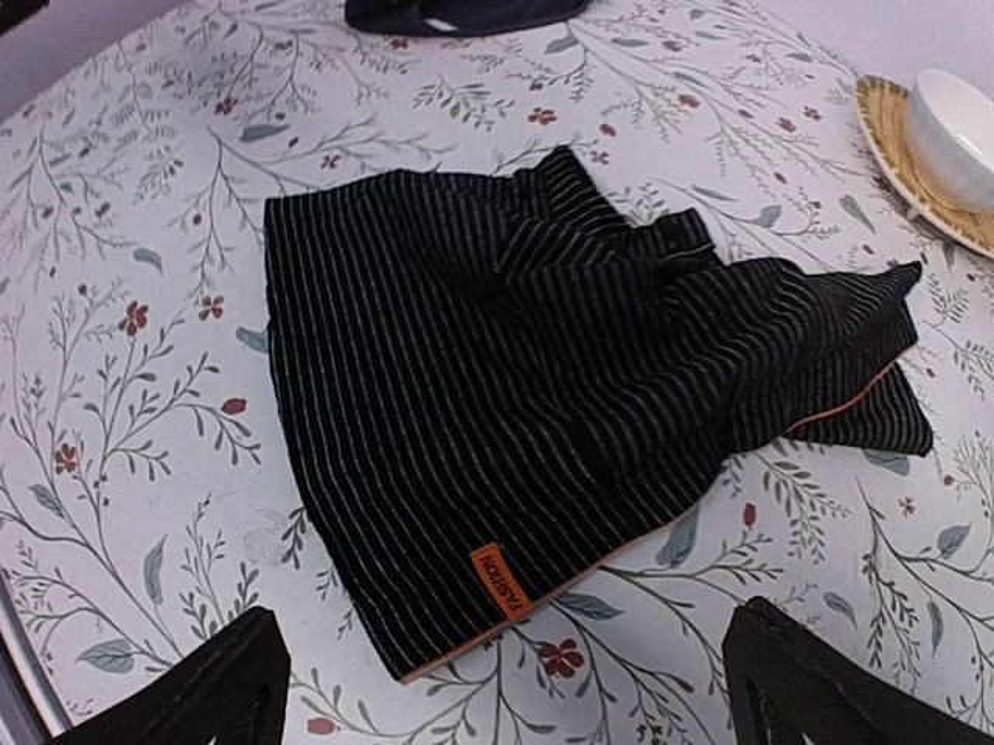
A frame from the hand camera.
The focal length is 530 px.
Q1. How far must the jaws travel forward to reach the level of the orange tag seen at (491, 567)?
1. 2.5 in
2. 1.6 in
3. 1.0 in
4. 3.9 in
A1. 1

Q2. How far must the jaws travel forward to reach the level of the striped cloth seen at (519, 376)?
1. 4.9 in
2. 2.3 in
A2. 1

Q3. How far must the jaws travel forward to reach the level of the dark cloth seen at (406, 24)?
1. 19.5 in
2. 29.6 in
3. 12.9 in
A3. 3

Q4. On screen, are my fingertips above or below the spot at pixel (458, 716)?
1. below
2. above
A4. 2

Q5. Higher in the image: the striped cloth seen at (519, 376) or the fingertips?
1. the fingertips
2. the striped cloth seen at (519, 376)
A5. 2

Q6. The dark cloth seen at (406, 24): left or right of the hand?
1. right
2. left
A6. 2

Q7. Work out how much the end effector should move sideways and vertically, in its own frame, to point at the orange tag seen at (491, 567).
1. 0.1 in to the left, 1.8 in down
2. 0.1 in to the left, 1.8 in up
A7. 1

